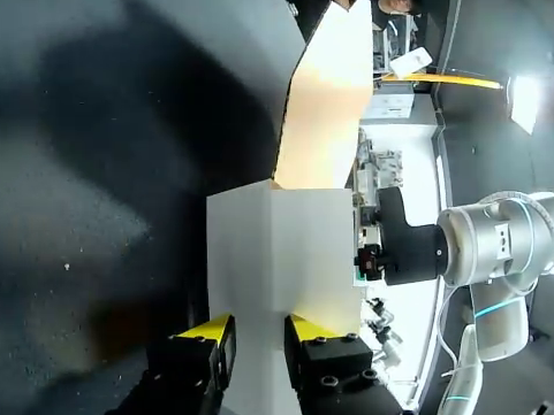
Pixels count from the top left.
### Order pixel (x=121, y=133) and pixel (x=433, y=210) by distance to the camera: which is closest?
Pixel (x=121, y=133).

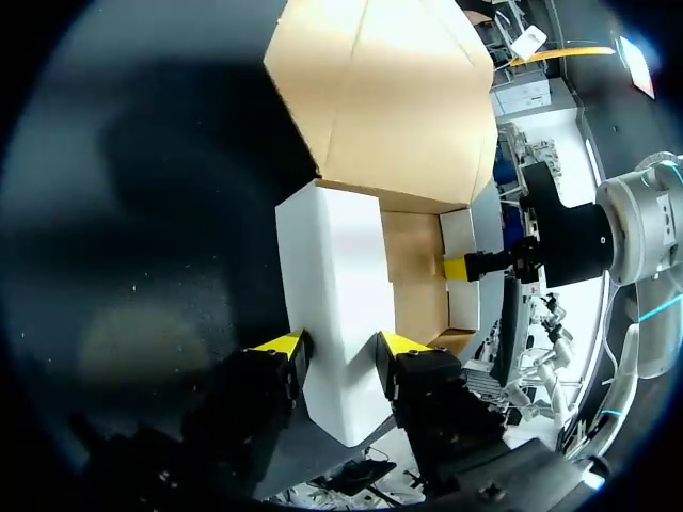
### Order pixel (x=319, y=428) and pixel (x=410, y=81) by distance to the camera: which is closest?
Pixel (x=410, y=81).

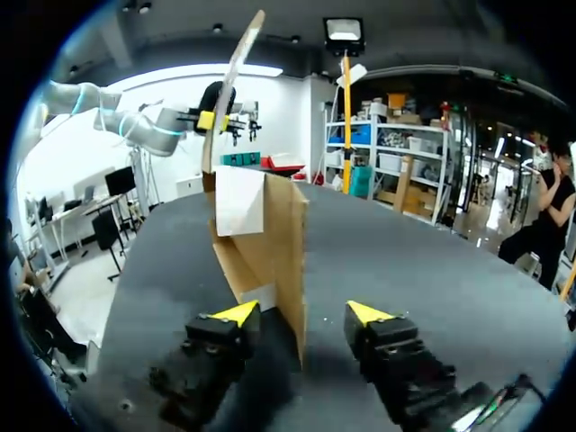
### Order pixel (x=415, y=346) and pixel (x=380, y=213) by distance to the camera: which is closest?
Pixel (x=415, y=346).

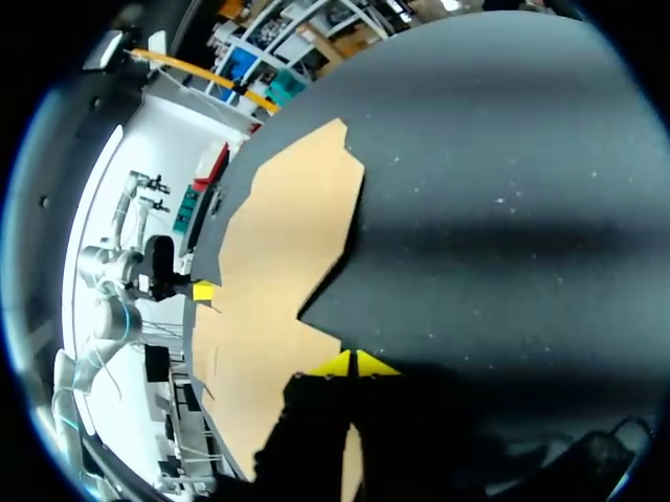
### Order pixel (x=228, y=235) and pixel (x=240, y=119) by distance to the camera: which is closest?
Pixel (x=228, y=235).

